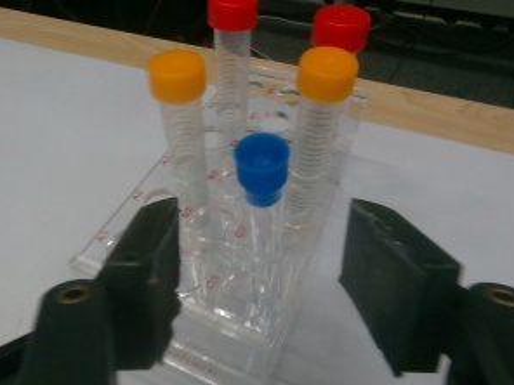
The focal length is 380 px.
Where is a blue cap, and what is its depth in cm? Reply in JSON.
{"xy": [263, 150], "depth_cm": 11.2}
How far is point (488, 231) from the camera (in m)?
0.232
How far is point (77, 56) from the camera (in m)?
0.390
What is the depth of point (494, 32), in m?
1.717
